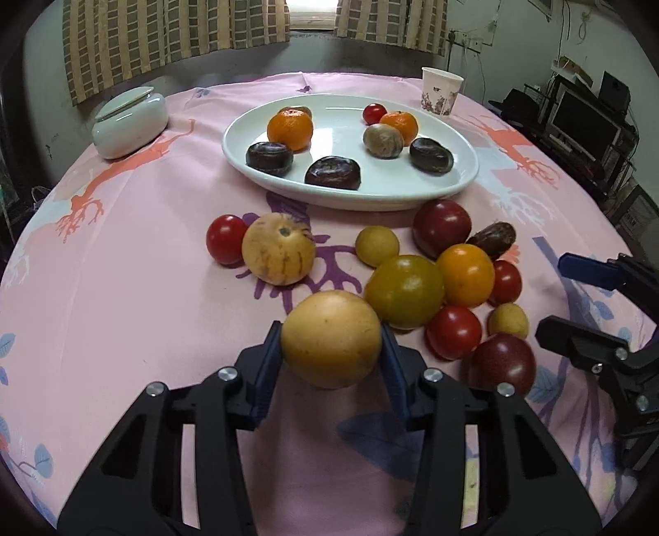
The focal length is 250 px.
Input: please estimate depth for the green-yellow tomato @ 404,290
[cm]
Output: The camera is 11.5 cm from the green-yellow tomato @ 404,290.
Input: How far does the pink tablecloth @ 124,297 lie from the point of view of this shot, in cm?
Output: I'd estimate 13.1 cm.
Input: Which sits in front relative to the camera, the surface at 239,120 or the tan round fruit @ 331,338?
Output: The tan round fruit @ 331,338 is nearer the lens.
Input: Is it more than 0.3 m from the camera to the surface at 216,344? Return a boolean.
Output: false
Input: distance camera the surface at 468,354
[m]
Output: Looks like 0.108 m.
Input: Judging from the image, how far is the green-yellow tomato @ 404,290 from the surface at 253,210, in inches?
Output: ~4.9 in
